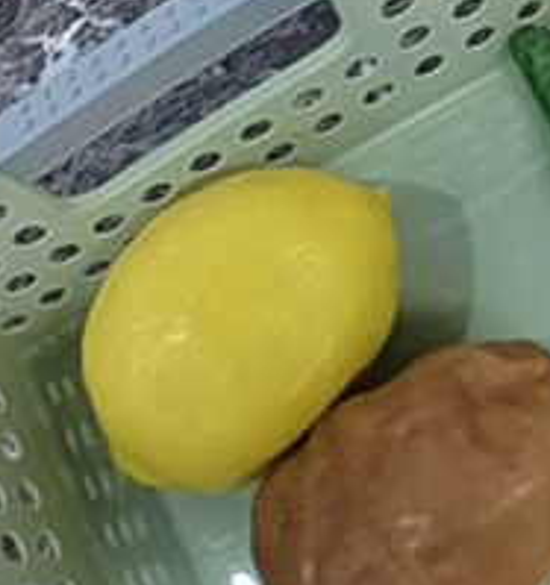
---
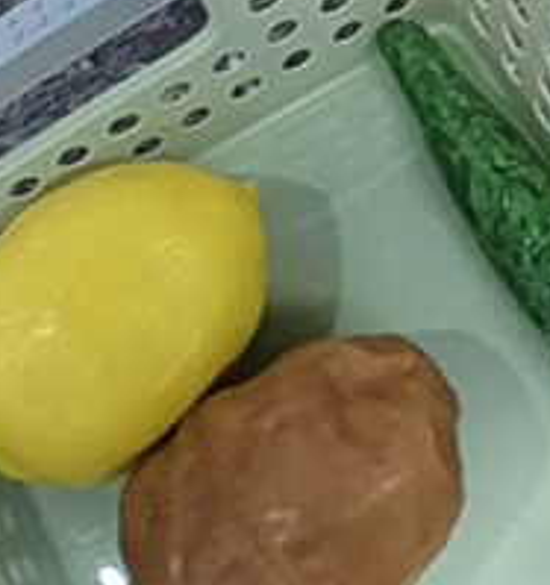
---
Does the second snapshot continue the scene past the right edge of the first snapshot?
yes
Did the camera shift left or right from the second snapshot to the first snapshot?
left
